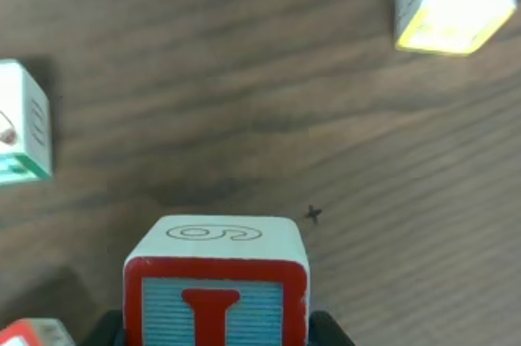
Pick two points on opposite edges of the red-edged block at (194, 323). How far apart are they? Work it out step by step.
Physical size ≈ 2.9 cm
Opposite edges: (125, 323), (306, 323)
Size in the image = 306 − 125 = 181 px
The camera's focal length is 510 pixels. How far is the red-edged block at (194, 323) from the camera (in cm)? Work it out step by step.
Distance = focal length × physical size / size in the image = 510 × 2.9 / 181 = 8.2 cm
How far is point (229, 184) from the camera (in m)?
0.179
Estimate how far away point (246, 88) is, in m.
0.190
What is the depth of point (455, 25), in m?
0.182
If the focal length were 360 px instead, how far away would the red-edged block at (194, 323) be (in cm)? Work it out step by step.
Distance = focal length × physical size / size in the image = 360 × 2.9 / 181 = 5.8 cm
